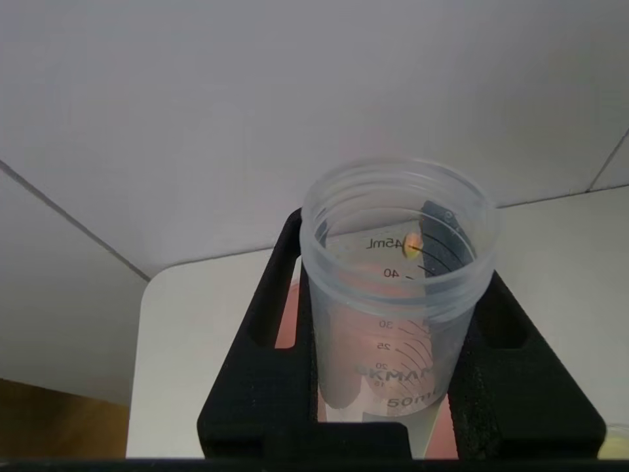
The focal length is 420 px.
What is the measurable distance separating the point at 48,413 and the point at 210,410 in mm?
1265

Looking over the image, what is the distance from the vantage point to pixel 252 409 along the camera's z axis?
67mm

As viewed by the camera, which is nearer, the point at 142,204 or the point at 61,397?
the point at 142,204

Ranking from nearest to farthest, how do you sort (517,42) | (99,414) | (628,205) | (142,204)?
(517,42) → (142,204) → (628,205) → (99,414)

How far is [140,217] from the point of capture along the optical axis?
12.06 inches

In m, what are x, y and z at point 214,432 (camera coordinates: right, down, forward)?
(-0.015, 0.029, 0.064)

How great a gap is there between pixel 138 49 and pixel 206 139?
6.3 cm

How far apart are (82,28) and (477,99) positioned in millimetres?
205

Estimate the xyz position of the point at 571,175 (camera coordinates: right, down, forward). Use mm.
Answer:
(207, -49, 329)

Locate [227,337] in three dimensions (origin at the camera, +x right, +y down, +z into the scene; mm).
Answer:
(-70, 82, 346)

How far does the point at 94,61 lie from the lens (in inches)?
7.72

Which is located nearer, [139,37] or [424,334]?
[424,334]

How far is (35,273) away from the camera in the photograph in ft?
1.19

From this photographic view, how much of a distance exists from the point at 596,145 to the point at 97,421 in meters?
1.17

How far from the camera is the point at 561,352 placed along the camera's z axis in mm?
299

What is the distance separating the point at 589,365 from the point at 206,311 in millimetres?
295

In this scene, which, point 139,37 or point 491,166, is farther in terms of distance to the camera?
point 491,166

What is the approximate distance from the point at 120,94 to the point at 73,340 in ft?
1.41

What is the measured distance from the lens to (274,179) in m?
0.29

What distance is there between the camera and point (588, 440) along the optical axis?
0.06 meters

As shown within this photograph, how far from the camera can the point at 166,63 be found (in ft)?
0.66

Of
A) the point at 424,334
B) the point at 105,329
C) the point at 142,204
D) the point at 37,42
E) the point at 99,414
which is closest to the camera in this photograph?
the point at 424,334

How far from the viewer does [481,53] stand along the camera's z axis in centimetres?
21.6
